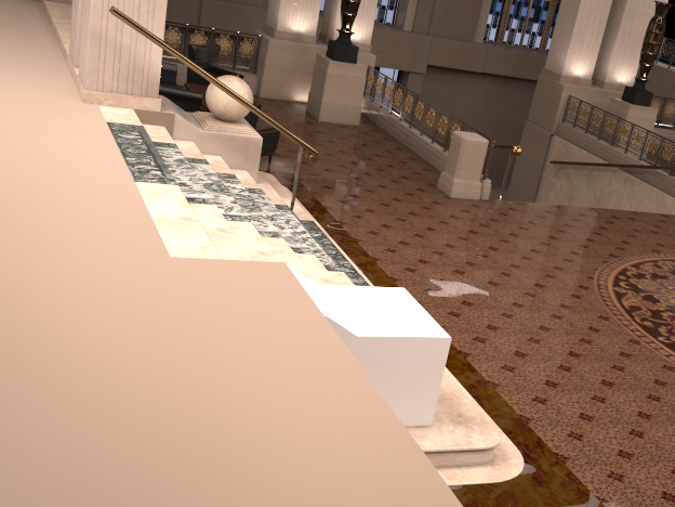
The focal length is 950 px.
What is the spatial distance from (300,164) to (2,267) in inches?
187

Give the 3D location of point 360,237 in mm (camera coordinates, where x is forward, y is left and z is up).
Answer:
(10426, -257, 166)

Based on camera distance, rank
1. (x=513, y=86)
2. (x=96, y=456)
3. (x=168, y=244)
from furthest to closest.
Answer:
(x=513, y=86)
(x=168, y=244)
(x=96, y=456)

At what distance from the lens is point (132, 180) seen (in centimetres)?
760

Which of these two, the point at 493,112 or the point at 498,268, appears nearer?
the point at 498,268

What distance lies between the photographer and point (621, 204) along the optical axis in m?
16.6

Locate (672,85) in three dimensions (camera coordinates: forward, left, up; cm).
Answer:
(2296, -811, 408)

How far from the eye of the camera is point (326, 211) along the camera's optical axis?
1110cm

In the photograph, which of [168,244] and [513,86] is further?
[513,86]

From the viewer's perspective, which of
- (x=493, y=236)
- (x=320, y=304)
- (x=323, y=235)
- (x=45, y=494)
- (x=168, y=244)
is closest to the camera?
(x=45, y=494)

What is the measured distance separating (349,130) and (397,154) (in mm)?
1276

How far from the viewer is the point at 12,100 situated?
928cm

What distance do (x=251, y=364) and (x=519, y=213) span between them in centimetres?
821

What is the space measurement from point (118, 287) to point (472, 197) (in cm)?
791

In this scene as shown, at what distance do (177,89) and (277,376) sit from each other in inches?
332

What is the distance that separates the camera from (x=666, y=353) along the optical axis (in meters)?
8.78

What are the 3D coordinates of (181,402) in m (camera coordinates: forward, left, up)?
(4.47, 0.73, -0.69)

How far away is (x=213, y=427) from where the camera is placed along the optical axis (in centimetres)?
430

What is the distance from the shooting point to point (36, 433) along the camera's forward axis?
403 centimetres

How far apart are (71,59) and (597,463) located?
7353 millimetres

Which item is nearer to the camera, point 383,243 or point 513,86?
point 383,243

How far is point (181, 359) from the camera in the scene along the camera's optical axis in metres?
4.88

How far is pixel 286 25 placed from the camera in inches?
656
